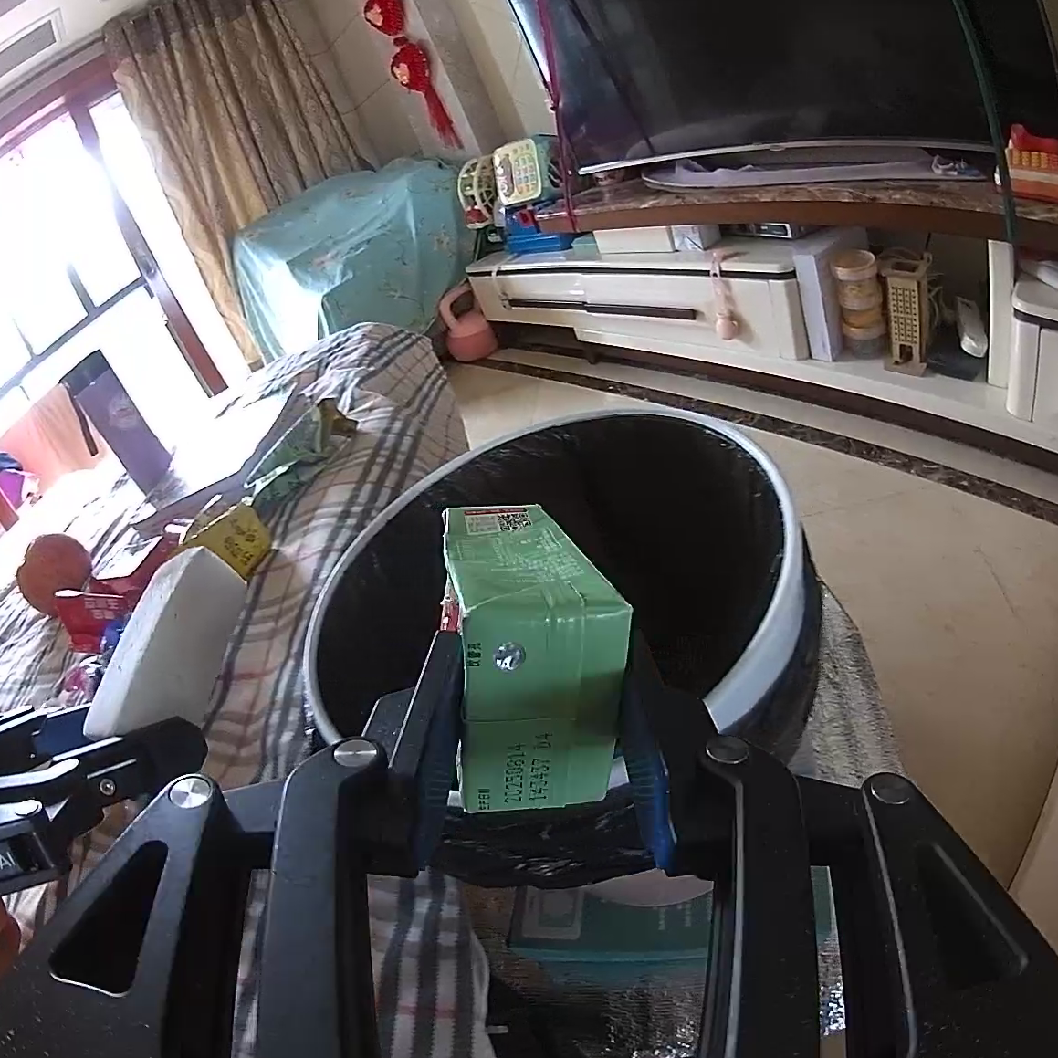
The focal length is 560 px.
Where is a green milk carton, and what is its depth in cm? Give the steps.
Location: (545, 625)
Opposite edges: (465, 660), (628, 648)
Span in pixels = √((628 - 465)² + (660 - 648)²) = 163 px
True span ≈ 3.0 cm
Depth = focal length · true span / span in pixels = 560 · 3.0 / 163 = 10.3 cm
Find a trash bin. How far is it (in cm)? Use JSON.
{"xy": [676, 506], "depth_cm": 27.0}
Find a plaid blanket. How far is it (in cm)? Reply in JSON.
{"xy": [382, 374], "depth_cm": 57.6}
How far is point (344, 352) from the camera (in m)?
0.640
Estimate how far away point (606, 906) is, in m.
0.287
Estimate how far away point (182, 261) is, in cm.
202.5
